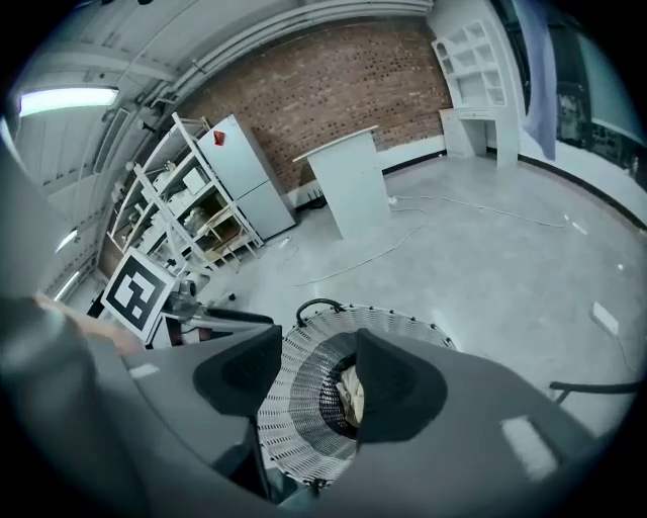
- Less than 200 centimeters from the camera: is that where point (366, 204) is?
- yes
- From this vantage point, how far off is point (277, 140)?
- About 178.1 centimeters.
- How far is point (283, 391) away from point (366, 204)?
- I get 117.8 centimeters.
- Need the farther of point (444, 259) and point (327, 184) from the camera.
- Point (327, 184).
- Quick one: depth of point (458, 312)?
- Roughly 50.6 centimeters from the viewpoint.
